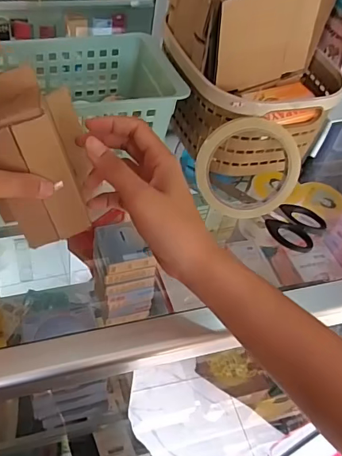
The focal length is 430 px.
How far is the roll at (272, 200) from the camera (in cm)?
42.0
